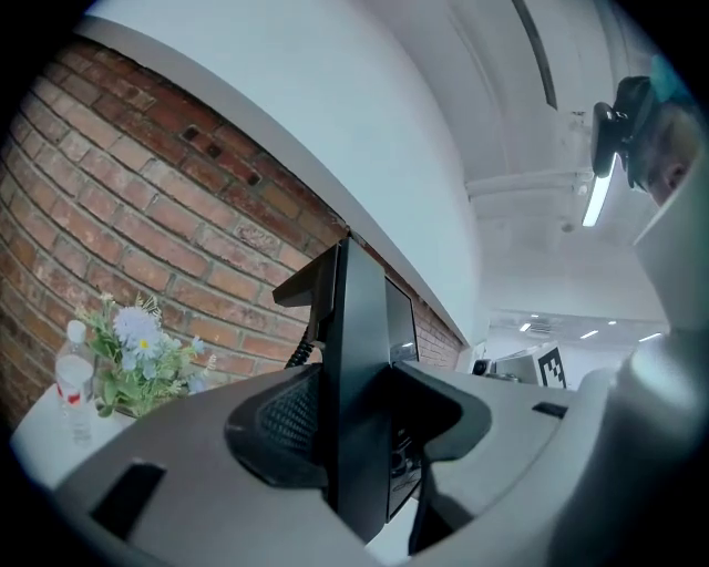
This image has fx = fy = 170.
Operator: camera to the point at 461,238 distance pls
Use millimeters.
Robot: I'd estimate 1228 mm.
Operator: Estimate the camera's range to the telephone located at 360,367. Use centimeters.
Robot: Looks like 8.3 cm.
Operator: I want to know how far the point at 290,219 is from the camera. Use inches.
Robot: It's 16.4 in away.
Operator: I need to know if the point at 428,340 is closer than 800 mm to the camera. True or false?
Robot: False
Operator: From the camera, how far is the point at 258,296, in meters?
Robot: Its depth is about 0.369 m.
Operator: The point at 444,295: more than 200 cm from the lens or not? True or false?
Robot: False
